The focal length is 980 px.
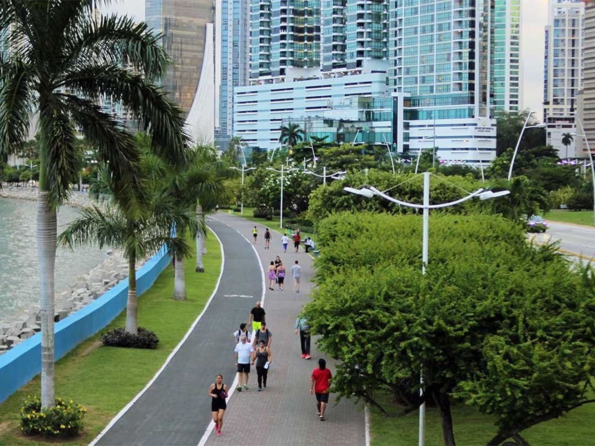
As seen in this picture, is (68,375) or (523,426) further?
(68,375)

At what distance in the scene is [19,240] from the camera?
7912 cm

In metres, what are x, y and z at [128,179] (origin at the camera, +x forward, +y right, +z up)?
(18.12, -3.13, 0.81)

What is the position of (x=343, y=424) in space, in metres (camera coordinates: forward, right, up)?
(20.44, 0.96, -4.21)

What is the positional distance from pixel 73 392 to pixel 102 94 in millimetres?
7290

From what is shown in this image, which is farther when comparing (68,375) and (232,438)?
(68,375)

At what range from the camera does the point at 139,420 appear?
1997cm

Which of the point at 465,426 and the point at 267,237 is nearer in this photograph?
the point at 465,426

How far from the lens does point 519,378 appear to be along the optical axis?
602 inches

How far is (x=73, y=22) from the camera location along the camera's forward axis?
17844 millimetres

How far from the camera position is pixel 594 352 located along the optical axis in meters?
15.8

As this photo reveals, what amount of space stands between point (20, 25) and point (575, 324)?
11.0 m

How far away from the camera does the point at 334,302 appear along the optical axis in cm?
1781

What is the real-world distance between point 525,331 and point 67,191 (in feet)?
27.4

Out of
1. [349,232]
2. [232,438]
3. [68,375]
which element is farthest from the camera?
[349,232]

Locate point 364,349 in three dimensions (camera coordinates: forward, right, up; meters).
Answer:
(17.12, 1.18, -2.22)

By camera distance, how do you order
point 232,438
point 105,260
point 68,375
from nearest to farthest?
point 232,438 < point 68,375 < point 105,260

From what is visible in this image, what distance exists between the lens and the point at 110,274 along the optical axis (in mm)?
46281

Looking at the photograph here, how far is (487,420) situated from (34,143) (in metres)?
11.8

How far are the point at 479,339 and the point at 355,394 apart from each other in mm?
2509

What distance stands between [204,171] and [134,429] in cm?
1809

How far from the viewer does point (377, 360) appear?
17.4 metres

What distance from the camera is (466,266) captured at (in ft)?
64.9
